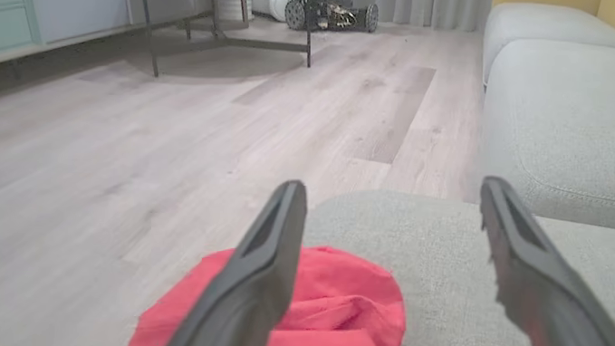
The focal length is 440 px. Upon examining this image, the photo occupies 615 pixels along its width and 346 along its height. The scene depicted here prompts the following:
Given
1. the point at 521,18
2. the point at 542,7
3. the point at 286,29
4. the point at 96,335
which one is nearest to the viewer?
the point at 96,335

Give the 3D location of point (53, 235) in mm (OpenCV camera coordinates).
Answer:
(-558, 137, 1094)

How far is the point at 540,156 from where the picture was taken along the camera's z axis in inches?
25.27

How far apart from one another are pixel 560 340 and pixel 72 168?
4.864 feet

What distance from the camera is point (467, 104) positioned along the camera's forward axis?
1.87 m

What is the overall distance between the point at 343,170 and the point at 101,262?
653 millimetres

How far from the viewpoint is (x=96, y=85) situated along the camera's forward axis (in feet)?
6.72

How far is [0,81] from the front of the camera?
2076mm

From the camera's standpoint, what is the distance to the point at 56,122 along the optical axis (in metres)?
1.68

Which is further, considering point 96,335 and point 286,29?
point 286,29

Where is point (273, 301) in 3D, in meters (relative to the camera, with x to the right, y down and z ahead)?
(-0.006, 0.023, 0.083)

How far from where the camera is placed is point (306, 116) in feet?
5.67

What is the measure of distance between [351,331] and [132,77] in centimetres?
212.5

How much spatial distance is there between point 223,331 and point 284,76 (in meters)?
2.18

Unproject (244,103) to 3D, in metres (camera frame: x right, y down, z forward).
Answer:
(-0.249, -0.283, 1.852)

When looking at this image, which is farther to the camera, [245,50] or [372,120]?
[245,50]

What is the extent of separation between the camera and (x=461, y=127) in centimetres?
163.7

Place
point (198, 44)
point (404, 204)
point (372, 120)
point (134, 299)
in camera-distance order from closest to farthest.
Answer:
point (404, 204), point (134, 299), point (372, 120), point (198, 44)

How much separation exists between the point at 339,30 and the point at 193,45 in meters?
1.14

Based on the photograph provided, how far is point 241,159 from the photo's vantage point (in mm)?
1410

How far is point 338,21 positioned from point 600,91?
2.59m

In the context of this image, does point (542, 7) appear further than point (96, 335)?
Yes

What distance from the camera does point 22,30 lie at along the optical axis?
6.196 ft
